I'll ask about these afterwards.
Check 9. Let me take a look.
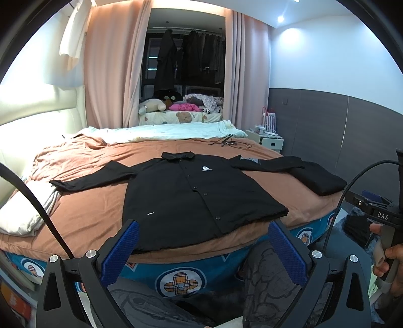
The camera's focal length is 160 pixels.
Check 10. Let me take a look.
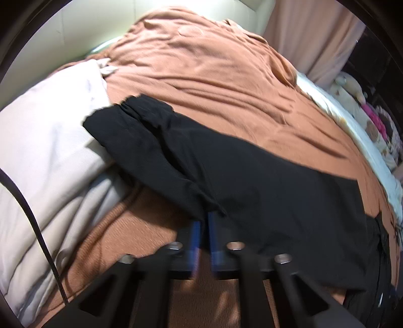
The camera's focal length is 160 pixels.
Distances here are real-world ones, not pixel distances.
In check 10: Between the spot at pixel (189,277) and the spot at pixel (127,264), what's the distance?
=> 3.1 cm
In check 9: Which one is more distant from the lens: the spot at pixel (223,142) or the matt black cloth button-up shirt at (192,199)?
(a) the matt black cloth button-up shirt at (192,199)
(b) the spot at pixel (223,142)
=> b
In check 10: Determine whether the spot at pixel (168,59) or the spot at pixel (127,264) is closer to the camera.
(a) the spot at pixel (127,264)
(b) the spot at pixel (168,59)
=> a
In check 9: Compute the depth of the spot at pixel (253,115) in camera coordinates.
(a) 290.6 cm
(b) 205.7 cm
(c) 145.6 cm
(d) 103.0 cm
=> b
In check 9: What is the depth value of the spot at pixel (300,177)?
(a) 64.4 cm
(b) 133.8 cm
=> a
